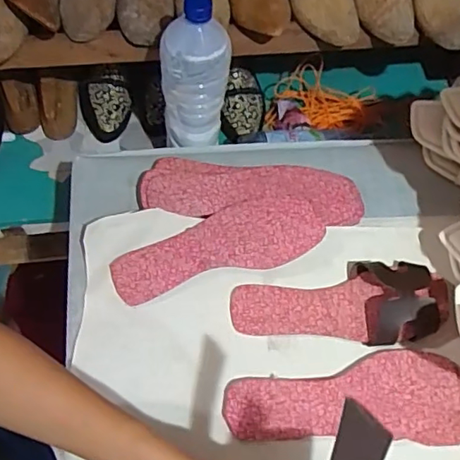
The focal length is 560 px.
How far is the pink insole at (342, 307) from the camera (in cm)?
61.0
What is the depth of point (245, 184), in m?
0.662
